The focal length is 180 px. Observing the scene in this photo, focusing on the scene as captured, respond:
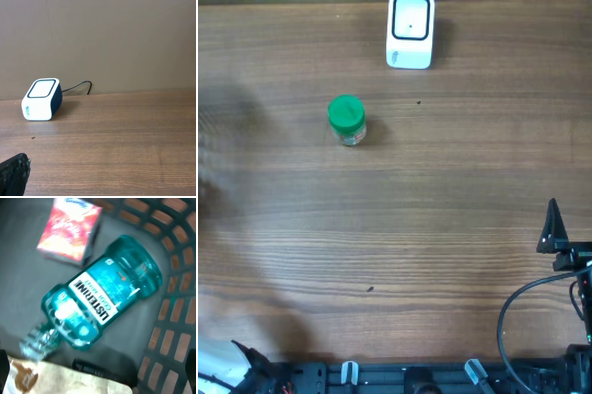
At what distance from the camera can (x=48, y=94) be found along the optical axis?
0.523m

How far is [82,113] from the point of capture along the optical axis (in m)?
0.535

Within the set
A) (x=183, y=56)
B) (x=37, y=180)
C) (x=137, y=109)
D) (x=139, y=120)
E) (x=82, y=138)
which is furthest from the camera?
(x=183, y=56)

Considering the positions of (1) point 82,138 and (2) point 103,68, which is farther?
(2) point 103,68

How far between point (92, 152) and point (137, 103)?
0.238 m

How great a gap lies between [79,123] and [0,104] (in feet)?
1.173

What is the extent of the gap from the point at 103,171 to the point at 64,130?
0.177m

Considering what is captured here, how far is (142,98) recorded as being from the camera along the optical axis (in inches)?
22.57

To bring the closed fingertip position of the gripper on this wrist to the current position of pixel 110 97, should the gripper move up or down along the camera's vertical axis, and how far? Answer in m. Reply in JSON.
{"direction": "up", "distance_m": 0.037}

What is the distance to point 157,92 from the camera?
60.2cm

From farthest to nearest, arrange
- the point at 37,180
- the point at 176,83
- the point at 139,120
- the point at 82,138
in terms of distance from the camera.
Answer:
1. the point at 176,83
2. the point at 139,120
3. the point at 82,138
4. the point at 37,180

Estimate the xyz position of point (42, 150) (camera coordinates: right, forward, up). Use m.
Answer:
(-0.123, 0.407, -0.117)

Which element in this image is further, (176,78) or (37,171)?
(176,78)

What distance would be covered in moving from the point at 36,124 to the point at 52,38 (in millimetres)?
280

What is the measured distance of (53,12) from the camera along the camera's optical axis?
55.5 cm

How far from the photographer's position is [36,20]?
57.4 centimetres

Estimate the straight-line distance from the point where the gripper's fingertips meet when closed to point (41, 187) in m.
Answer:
0.275

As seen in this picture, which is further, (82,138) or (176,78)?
(176,78)

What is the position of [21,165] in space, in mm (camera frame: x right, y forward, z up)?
(-38, 92, -34)

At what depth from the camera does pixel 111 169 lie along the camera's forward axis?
1.073 feet

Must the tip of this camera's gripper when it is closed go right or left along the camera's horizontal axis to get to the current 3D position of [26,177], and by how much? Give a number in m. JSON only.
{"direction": "left", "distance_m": 0.046}

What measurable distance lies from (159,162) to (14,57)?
576 mm

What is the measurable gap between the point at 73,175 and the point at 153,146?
169mm

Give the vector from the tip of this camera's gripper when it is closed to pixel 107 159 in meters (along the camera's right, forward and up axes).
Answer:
(0.011, 0.259, -0.088)

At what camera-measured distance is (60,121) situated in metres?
0.509

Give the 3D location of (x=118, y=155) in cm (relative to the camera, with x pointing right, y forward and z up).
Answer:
(4.2, 35.6, -11.8)

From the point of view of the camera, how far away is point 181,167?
1.007 ft
